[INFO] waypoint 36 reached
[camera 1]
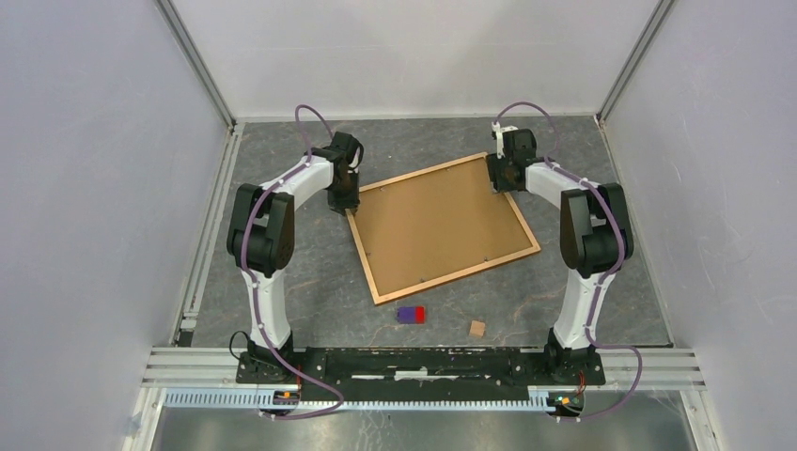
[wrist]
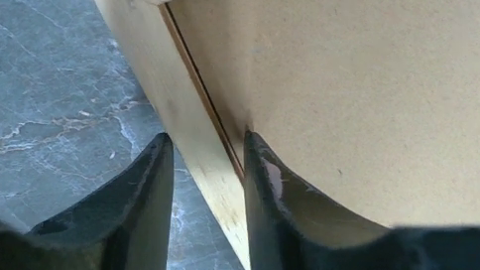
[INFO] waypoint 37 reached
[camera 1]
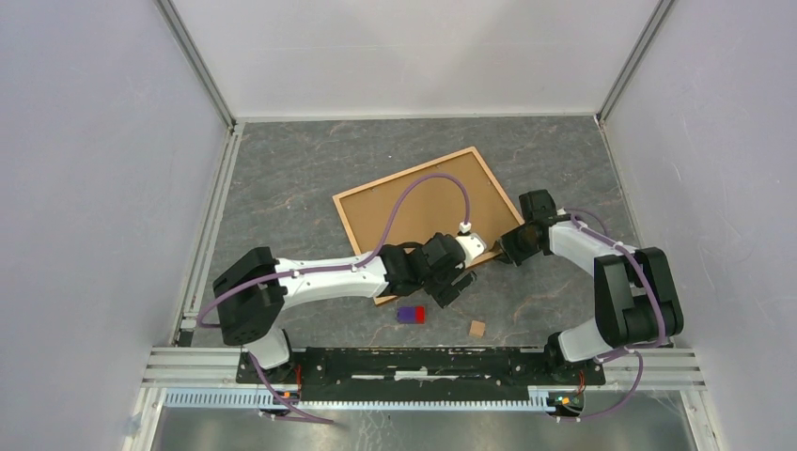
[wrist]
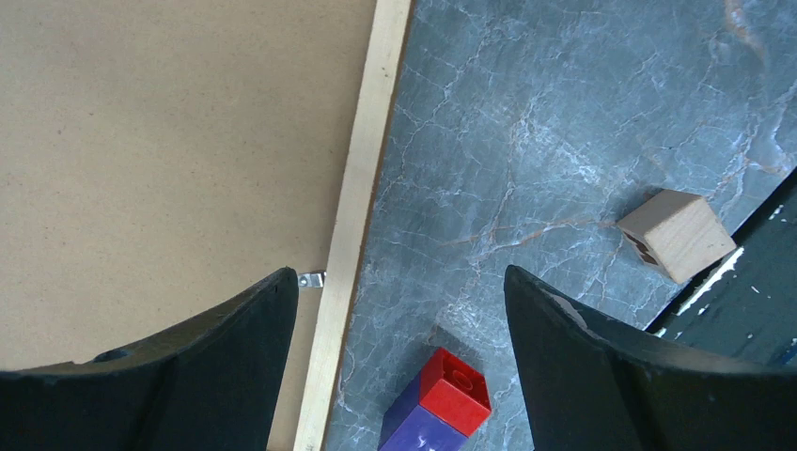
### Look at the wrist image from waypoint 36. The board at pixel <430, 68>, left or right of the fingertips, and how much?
Best guess: 7.4 cm to the right.

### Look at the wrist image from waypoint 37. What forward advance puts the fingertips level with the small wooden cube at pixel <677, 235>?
About 2.9 cm, forward only.

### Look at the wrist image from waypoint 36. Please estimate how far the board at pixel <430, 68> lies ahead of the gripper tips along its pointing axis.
Something like 1.4 cm.

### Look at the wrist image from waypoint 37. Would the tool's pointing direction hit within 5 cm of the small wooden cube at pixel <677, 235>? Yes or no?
No.

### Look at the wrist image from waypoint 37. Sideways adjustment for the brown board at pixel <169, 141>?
Should be 12.3 cm to the left.

